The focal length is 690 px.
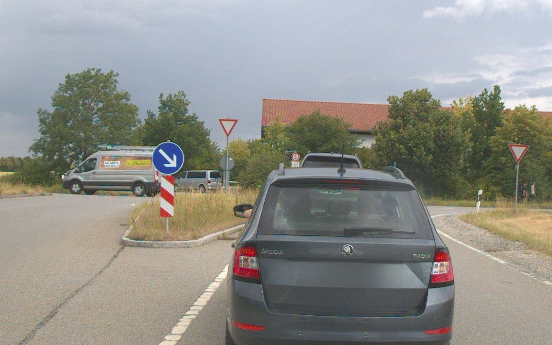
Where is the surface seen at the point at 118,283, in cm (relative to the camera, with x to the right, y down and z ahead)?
(-192, 130, 863)

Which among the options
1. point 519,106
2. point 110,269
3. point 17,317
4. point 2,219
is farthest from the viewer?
point 519,106

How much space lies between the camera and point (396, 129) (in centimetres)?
5248

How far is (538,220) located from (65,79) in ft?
122

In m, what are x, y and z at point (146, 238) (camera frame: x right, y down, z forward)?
(-2.36, 1.14, 12.78)

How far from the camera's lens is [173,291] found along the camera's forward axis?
821 centimetres

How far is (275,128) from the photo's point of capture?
62.9 meters

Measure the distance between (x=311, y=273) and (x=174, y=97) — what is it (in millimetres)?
65354

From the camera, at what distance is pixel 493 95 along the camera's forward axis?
59.1m

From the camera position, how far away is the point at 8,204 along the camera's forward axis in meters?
23.5

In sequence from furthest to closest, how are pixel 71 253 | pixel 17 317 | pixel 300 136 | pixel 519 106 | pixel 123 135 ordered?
1. pixel 300 136
2. pixel 519 106
3. pixel 123 135
4. pixel 71 253
5. pixel 17 317

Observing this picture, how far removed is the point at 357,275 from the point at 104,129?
1802 inches

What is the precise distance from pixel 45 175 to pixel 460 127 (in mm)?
33938

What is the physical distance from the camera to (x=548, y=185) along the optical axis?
5096 centimetres

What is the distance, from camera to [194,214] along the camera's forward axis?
56.3 feet

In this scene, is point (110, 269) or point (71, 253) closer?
point (110, 269)

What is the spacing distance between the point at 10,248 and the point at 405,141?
40.7 m

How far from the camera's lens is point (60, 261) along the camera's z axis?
34.7 ft

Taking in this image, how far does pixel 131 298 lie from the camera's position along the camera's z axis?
7723 mm

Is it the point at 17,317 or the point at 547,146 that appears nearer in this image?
the point at 17,317

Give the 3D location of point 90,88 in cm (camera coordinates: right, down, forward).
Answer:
(-1374, -598, 5224)

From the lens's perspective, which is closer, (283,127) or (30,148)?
(30,148)

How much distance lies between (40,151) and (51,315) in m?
46.5
